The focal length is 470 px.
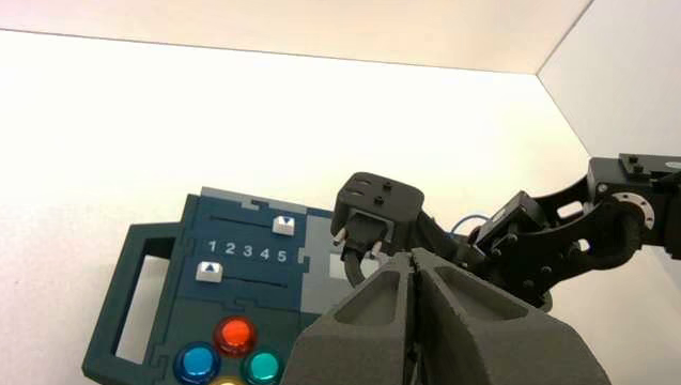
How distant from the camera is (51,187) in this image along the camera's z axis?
48.5 cm

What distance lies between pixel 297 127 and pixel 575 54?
571 mm

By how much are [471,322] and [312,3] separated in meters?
0.644

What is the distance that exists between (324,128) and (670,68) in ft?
1.798

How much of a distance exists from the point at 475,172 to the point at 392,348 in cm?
65.3

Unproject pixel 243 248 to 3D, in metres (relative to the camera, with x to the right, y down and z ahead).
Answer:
(-0.084, 0.049, 0.412)

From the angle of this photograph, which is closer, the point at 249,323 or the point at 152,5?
the point at 249,323

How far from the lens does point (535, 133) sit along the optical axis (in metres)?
0.812

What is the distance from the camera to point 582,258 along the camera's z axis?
0.730 ft

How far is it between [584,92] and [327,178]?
0.549 meters

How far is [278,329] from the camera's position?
0.379 metres

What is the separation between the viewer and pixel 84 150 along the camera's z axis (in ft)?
1.704

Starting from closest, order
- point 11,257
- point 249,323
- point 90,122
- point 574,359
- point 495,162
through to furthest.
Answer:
point 574,359, point 249,323, point 11,257, point 90,122, point 495,162

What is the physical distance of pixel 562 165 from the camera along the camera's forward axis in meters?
0.781

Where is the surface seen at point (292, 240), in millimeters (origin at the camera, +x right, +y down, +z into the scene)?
(-43, 44, 433)

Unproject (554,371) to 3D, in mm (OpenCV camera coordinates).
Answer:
(33, 28, 69)

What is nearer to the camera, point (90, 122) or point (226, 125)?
point (90, 122)

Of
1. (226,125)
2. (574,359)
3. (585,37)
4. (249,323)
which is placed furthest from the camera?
(585,37)

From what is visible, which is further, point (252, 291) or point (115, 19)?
point (115, 19)

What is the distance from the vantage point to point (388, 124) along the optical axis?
0.698 metres

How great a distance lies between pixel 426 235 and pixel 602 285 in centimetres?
52.3

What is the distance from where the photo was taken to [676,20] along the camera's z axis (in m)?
0.665

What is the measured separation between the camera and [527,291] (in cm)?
24.1
